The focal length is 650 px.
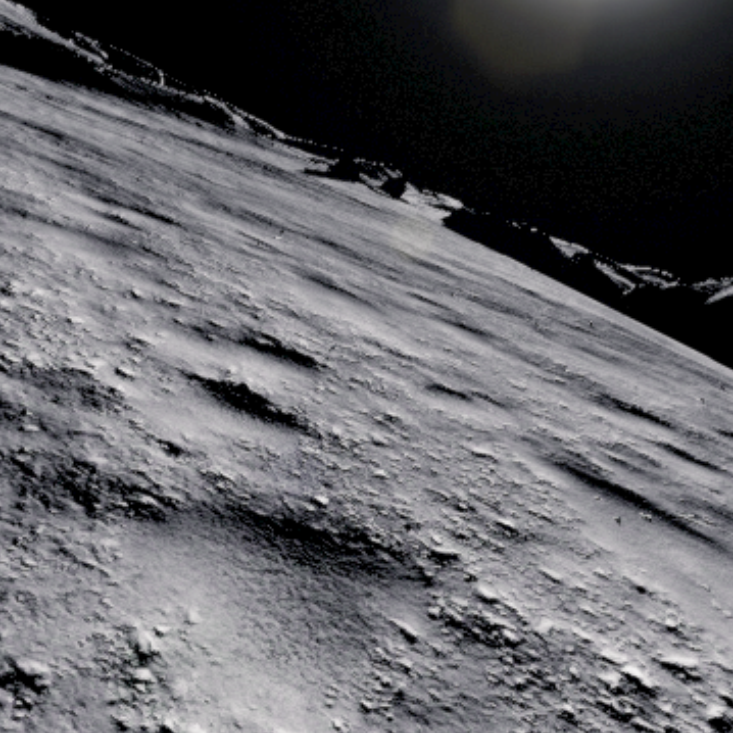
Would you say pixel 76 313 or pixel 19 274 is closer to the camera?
pixel 76 313

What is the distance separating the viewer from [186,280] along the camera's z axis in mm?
5247

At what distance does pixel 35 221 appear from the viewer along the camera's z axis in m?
5.29

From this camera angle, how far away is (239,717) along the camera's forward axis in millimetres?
1561

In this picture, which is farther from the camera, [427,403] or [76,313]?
[427,403]

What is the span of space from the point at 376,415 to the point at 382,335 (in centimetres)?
214

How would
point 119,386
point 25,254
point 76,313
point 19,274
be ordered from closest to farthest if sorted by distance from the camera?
point 119,386 < point 76,313 < point 19,274 < point 25,254

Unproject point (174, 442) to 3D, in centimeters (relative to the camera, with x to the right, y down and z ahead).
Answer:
(-78, 30, 268)

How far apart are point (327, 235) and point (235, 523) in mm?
10312

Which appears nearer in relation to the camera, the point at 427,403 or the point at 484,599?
the point at 484,599

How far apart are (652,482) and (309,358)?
2.54 meters

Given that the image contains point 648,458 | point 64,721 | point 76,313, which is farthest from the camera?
point 648,458

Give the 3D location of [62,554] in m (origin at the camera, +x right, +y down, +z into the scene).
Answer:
(-0.85, 0.52, 1.85)

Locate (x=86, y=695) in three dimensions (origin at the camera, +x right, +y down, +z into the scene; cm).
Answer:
(-62, 72, 147)

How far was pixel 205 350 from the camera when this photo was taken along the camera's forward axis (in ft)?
12.6

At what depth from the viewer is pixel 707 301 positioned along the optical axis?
29.5m

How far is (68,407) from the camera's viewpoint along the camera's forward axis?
2.63m

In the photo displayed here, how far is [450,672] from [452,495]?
1.25 meters

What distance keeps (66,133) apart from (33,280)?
35.4ft

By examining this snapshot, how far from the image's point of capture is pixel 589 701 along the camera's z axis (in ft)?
6.85

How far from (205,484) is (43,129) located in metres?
12.2

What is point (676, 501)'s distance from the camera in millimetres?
4404

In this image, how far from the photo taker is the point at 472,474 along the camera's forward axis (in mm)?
3528
